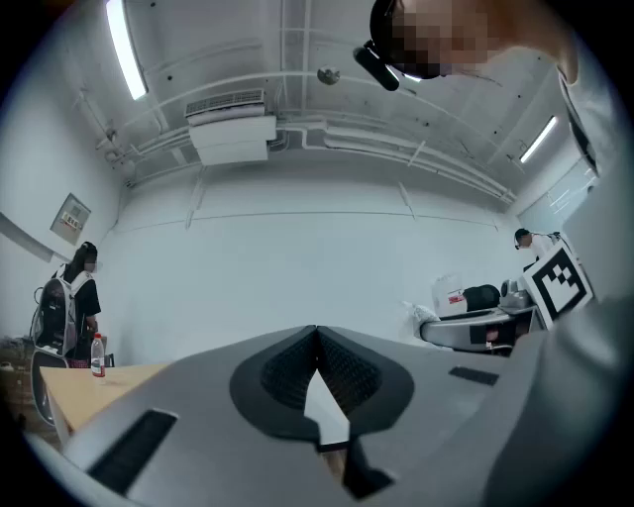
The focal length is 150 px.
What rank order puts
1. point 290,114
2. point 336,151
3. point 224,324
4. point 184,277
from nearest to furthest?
point 224,324 → point 184,277 → point 290,114 → point 336,151

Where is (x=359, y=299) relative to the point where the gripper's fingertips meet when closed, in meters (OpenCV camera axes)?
(0.349, 0.345, 1.085)

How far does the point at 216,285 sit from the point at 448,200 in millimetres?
3395

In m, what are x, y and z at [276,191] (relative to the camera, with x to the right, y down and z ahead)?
(-0.463, -0.712, 1.657)

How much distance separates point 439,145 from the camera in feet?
5.180

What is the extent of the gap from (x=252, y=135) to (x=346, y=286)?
5.993ft

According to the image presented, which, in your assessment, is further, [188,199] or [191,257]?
[188,199]

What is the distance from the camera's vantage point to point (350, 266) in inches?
51.77

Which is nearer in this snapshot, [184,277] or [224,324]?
[224,324]

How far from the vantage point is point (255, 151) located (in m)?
1.479

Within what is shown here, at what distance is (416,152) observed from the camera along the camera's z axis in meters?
1.465

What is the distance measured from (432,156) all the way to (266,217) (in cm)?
236.9

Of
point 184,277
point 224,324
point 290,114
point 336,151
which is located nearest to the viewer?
point 224,324

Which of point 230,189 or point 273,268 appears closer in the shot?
point 273,268

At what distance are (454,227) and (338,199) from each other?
1764mm

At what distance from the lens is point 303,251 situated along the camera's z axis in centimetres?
134.1

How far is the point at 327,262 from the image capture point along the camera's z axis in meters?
1.311

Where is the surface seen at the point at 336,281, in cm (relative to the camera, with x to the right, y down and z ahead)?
(16.9, 25.2, 124.5)

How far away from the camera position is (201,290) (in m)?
1.094

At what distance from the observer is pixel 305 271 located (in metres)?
1.259

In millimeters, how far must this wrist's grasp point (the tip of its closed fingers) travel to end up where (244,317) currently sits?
1194

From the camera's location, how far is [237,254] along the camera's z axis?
126.7cm

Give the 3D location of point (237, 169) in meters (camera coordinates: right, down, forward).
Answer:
(-1.116, -1.164, 1.816)

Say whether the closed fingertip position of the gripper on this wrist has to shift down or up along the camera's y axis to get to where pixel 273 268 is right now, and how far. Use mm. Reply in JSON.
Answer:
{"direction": "down", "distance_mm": 90}

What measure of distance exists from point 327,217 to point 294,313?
0.982 m

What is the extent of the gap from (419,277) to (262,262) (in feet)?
5.000

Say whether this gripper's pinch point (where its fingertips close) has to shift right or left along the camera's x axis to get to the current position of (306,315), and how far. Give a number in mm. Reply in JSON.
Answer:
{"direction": "left", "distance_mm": 84}
